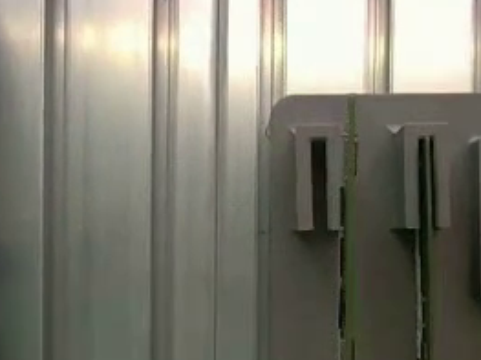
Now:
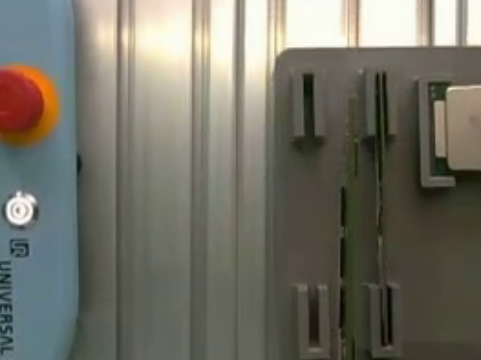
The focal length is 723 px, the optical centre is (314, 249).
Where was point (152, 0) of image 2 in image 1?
[95, 24]
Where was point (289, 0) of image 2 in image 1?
[291, 24]
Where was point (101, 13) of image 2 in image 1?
[23, 42]
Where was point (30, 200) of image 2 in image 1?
out of view
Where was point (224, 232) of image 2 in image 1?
[197, 356]
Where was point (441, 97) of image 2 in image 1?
out of view
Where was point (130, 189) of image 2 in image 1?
[64, 294]
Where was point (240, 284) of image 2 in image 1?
out of view
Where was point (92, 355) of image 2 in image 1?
out of view
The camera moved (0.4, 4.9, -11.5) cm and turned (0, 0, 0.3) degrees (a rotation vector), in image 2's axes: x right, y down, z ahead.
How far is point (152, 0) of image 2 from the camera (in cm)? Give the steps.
Same point in image 1: (95, 24)
Lens distortion: small
With the camera's turn undone = (95, 24) rotated by (0, 0, -0.3) degrees = (94, 25)
Parallax in x = 94 - 152 = -58 px
Pixels from centre = 94 - 314 = -220 px
Depth = (focal length · move right - pixels from centre · move ahead) / parallax = (723 · 0.4 - (-220) · (-11.5)) / (-58) = (289.2 - 2530) / (-58) = -2240.8 / (-58) = 38.6 cm
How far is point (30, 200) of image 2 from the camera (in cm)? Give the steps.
Same point in image 1: out of view, so can't triangulate
Depth by eye ≈ 34.2 cm
